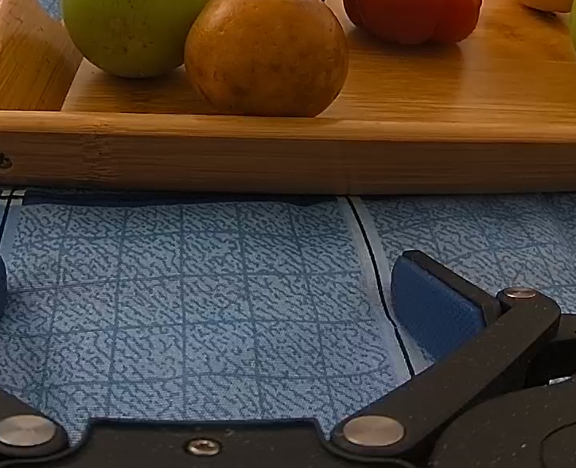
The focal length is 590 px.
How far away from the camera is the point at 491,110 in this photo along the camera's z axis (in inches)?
9.24

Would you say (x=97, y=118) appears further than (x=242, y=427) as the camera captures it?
Yes

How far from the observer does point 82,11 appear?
19.0cm

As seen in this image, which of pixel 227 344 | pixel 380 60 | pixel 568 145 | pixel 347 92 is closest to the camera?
pixel 227 344

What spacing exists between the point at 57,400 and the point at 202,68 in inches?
4.26

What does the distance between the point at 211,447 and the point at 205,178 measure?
0.409 feet

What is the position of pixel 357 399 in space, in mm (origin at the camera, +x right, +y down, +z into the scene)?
(17, 39, 136)

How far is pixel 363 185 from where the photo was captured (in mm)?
190

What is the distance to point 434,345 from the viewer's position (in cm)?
13.1

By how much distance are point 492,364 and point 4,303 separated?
0.384ft

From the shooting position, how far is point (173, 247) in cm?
16.6

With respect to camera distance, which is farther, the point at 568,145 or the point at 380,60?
the point at 380,60

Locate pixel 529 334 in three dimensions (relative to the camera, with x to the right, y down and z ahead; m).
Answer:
(0.038, 0.017, 0.087)

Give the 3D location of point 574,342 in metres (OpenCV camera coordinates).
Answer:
(0.048, 0.020, 0.091)

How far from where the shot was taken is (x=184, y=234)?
17.1cm

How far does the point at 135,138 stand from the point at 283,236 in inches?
2.06

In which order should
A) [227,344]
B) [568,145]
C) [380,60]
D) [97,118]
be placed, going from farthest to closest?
[380,60] → [568,145] → [97,118] → [227,344]

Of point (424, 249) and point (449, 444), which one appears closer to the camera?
point (449, 444)

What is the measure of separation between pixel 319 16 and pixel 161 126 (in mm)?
61

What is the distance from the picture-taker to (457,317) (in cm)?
11.8

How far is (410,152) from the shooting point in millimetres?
183

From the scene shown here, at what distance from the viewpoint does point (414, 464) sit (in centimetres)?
6.5

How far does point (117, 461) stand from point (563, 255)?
161 millimetres
